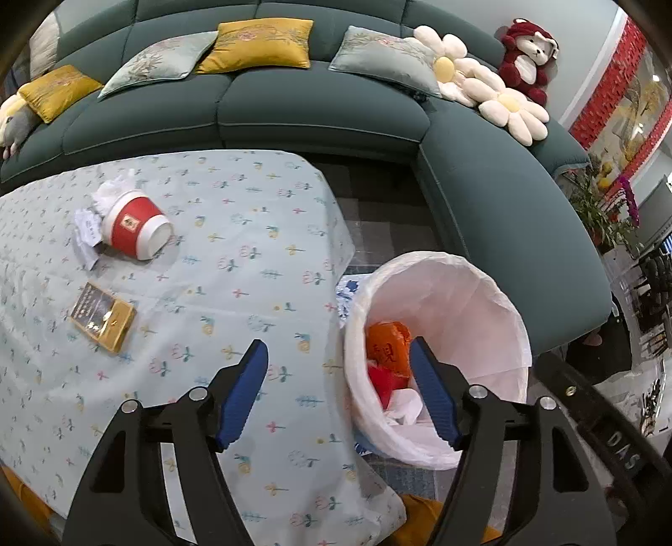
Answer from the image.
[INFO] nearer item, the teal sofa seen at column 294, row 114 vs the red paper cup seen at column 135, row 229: the red paper cup
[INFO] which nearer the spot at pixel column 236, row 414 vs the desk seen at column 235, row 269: the spot at pixel column 236, row 414
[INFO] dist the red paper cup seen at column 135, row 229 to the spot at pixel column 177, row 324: 12.0 centimetres
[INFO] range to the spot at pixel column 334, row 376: 23.1 centimetres
